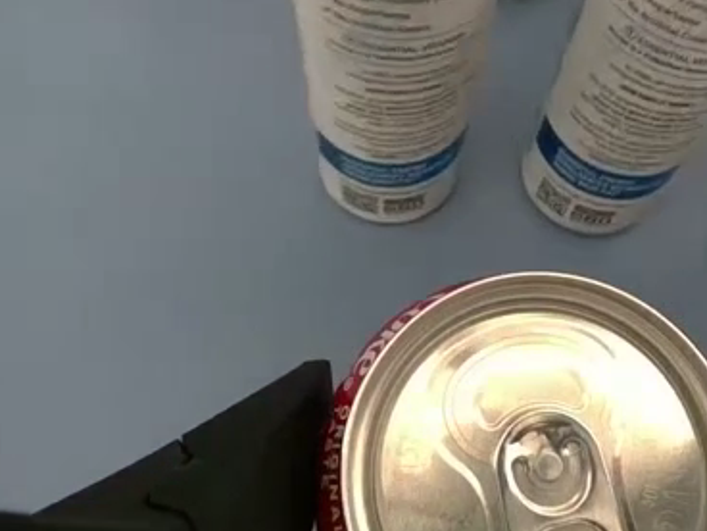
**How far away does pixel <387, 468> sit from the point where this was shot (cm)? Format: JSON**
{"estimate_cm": 8.5}

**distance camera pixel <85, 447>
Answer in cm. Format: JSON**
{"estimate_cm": 22.2}

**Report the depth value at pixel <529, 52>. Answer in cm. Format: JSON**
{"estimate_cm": 28.9}

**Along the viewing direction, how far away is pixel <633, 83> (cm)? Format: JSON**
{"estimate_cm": 16.2}

